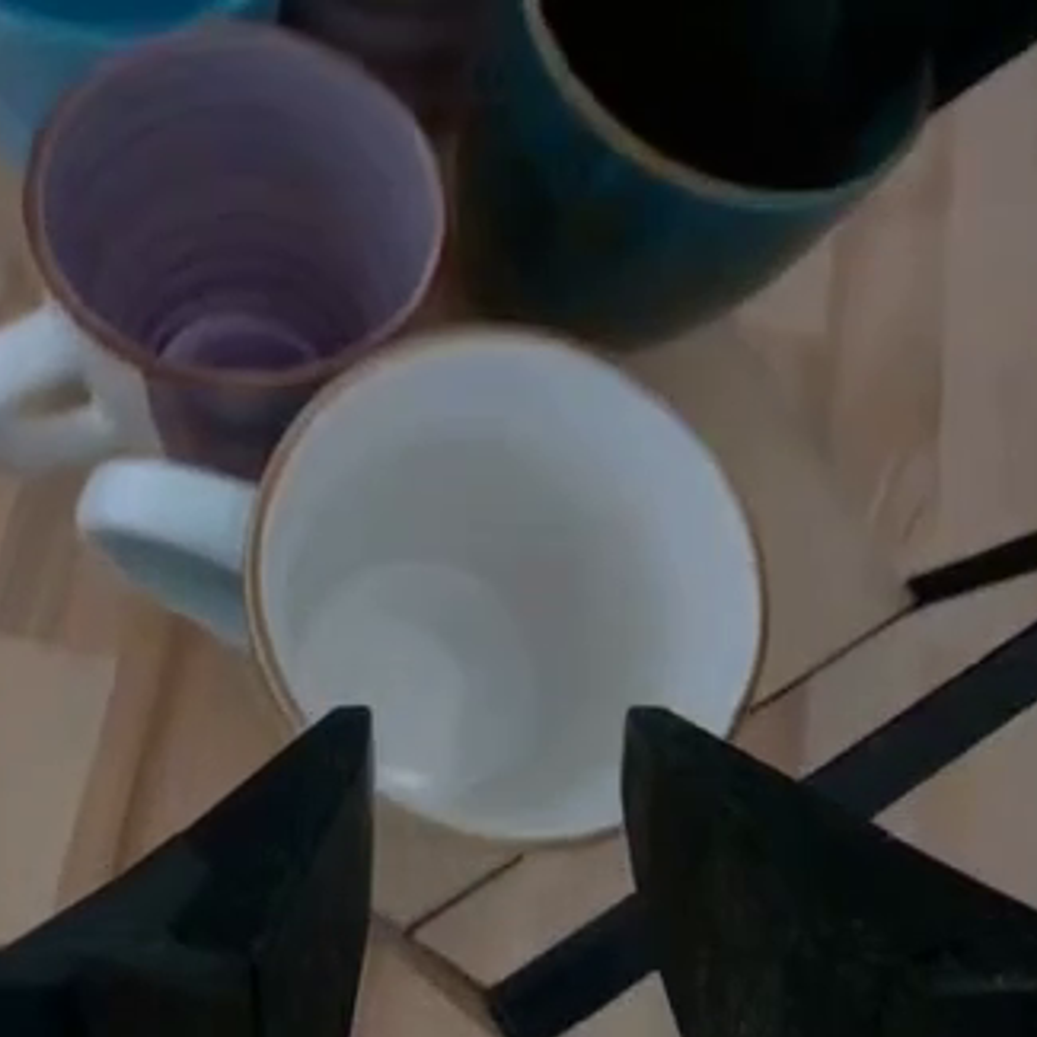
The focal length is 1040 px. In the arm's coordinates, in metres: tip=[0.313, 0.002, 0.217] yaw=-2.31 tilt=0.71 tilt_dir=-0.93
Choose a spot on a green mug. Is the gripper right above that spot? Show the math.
Green mug: at (623, 244)
Going straight down, the gripper lands at: (342, 889)
Offset right in the picture ≈ 0.052 m
Offset up in the picture ≈ 0.139 m
Picture right, in the arm's axes = (cos(yaw), sin(yaw)) = (cos(-2.31), sin(-2.31)) = (-0.674, -0.739)
Picture up, in the arm's axes = (-sin(yaw), cos(yaw)) = (0.739, -0.674)
Move = offset right × picture right + offset up × picture up = 0.052 × (-0.674, -0.739) + 0.139 × (0.739, -0.674) = (0.068, -0.132) m
New position = tip + move = (0.313, 0.002) + (0.068, -0.132) = (0.381, -0.130) m
Length of the move = √(0.068² + (-0.132)²) = 0.148 m
Lined up (within 0.02 m)? 0.148 ≥ 0.02, so no
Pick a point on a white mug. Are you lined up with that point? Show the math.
White mug: at (473, 572)
Going straight down, the gripper lands at: (342, 889)
Offset right in the picture ≈ 0.029 m
Offset up in the picture ≈ 0.081 m
Picture right, in the arm's axes = (cos(yaw), sin(yaw)) = (cos(-2.31), sin(-2.31)) = (-0.674, -0.739)
Picture up, in the arm's axes = (-sin(yaw), cos(yaw)) = (0.739, -0.674)
Move = offset right × picture right + offset up × picture up = 0.029 × (-0.674, -0.739) + 0.081 × (0.739, -0.674) = (0.040, -0.076) m
New position = tip + move = (0.313, 0.002) + (0.040, -0.076) = (0.353, -0.074) m
Length of the move = √(0.040² + (-0.076)²) = 0.086 m
Lined up (within 0.02 m)? 0.086 ≥ 0.02, so no
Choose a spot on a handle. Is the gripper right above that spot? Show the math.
Handle: at (27, 362)
Going straight down, the gripper lands at: (342, 889)
Offset right in the picture ≈ -0.078 m
Offset up in the picture ≈ 0.095 m
Picture right, in the arm's axes = (cos(yaw), sin(yaw)) = (cos(-2.31), sin(-2.31)) = (-0.674, -0.739)
Picture up, in the arm's axes = (-sin(yaw), cos(yaw)) = (0.739, -0.674)
Move = offset right × picture right + offset up × picture up = -0.078 × (-0.674, -0.739) + 0.095 × (0.739, -0.674) = (0.123, -0.006) m
New position = tip + move = (0.313, 0.002) + (0.123, -0.006) = (0.436, -0.004) m
Length of the move = √(0.123² + (-0.006)²) = 0.123 m
Lined up (within 0.02 m)? 0.123 ≥ 0.02, so no
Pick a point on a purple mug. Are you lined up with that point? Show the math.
Purple mug: at (234, 186)
Going straight down, the gripper lands at: (342, 889)
Offset right in the picture ≈ -0.041 m
Offset up in the picture ≈ 0.160 m
Picture right, in the arm's axes = (cos(yaw), sin(yaw)) = (cos(-2.31), sin(-2.31)) = (-0.674, -0.739)
Picture up, in the arm's axes = (-sin(yaw), cos(yaw)) = (0.739, -0.674)
Move = offset right × picture right + offset up × picture up = -0.041 × (-0.674, -0.739) + 0.160 × (0.739, -0.674) = (0.146, -0.078) m
New position = tip + move = (0.313, 0.002) + (0.146, -0.078) = (0.459, -0.076) m
Length of the move = √(0.146² + (-0.078)²) = 0.166 m
Lined up (within 0.02 m)? 0.166 ≥ 0.02, so no
